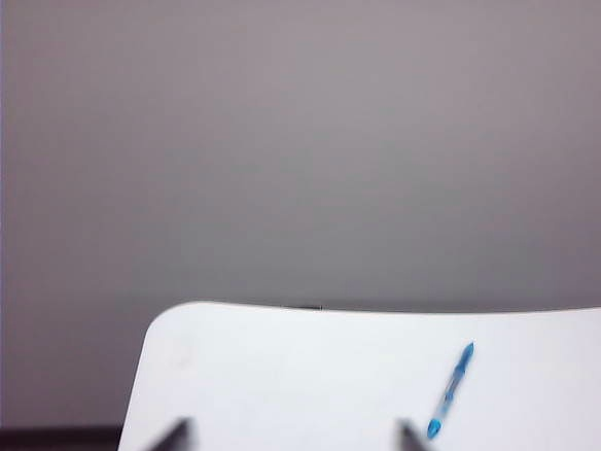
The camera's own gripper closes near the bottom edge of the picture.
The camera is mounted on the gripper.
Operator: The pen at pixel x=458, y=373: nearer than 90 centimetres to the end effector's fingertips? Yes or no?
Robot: Yes
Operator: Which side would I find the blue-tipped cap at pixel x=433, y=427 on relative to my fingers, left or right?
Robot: Right
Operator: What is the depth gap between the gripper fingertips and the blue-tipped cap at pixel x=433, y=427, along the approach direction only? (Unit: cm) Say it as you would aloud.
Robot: Twenty-one centimetres
